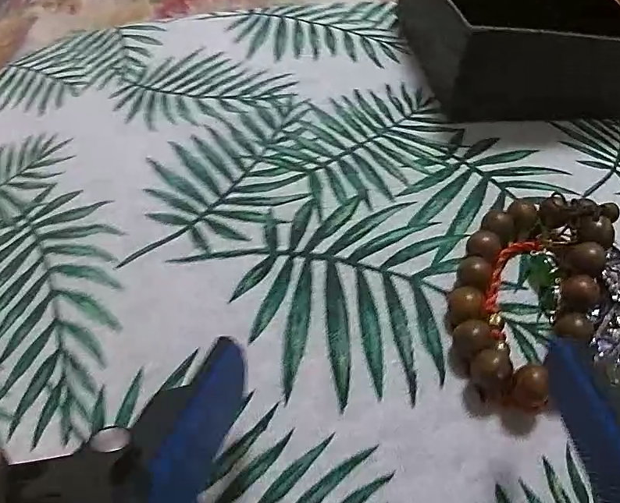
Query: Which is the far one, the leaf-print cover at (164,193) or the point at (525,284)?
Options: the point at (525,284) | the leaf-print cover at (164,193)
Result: the leaf-print cover at (164,193)
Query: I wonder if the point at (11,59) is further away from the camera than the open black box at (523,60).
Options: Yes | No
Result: Yes
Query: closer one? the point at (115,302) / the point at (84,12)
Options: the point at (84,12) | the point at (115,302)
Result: the point at (115,302)
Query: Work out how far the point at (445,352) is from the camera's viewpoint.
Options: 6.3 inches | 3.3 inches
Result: 6.3 inches
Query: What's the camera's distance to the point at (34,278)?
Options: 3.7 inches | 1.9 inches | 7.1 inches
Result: 7.1 inches
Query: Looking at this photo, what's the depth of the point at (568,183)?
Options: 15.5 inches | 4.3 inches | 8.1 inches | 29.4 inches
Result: 8.1 inches
